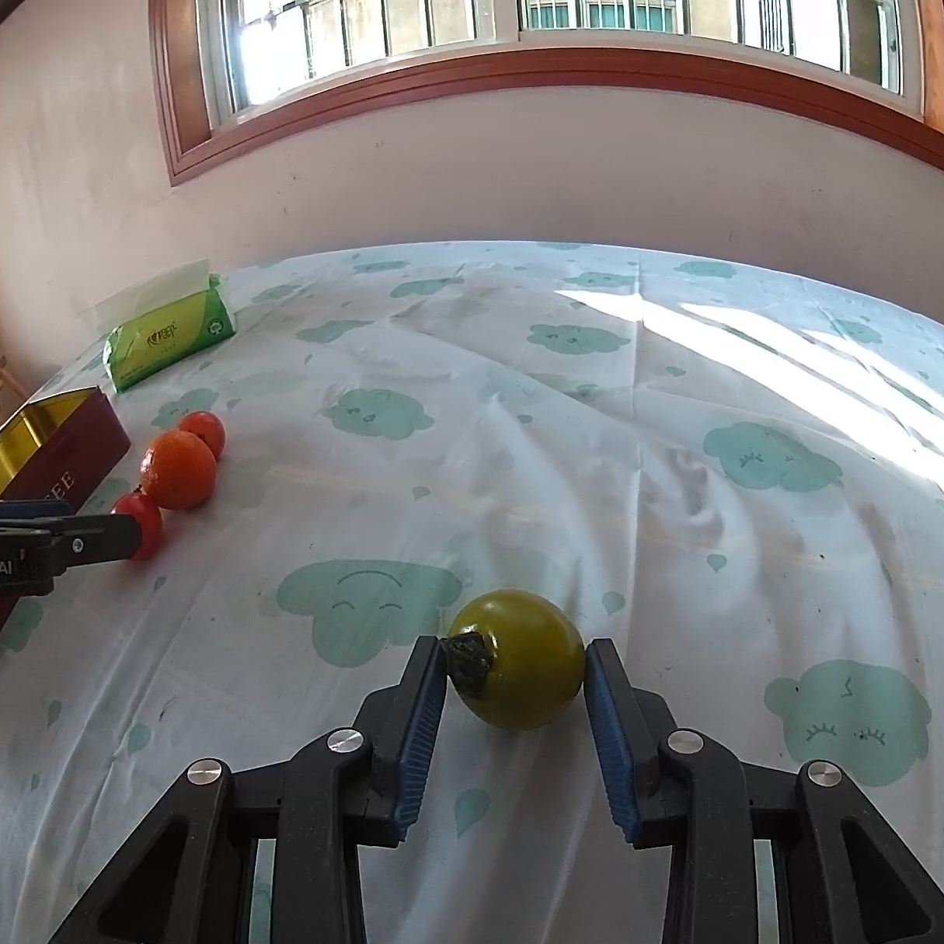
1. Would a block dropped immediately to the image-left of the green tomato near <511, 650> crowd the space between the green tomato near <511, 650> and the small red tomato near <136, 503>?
yes
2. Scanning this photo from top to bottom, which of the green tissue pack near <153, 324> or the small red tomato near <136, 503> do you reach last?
the small red tomato
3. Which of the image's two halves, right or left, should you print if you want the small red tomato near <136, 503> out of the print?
right
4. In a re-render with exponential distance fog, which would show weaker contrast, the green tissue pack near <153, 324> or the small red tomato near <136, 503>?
the green tissue pack
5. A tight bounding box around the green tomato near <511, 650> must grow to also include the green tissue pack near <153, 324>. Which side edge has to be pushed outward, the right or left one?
left
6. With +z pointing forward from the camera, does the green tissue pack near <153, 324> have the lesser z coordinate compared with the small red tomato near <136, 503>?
no
